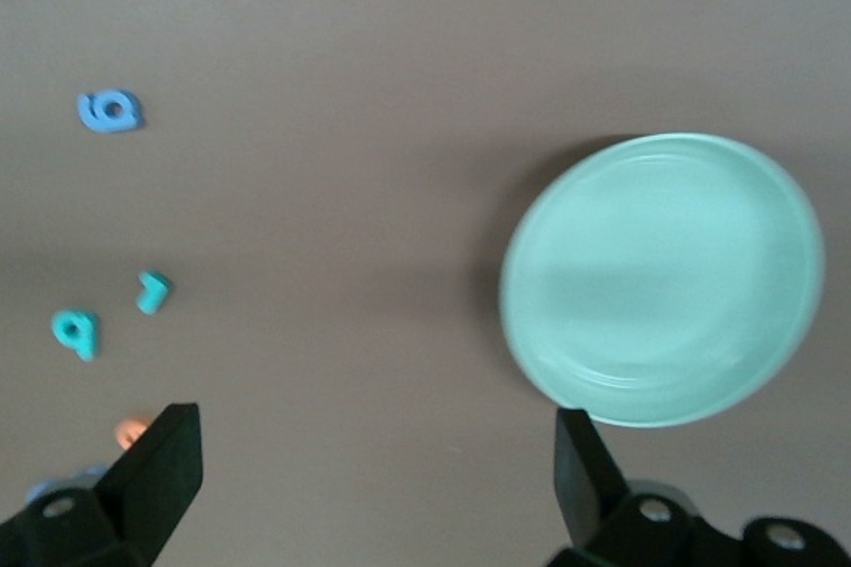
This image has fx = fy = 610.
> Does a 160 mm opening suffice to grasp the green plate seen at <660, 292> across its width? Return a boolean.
false
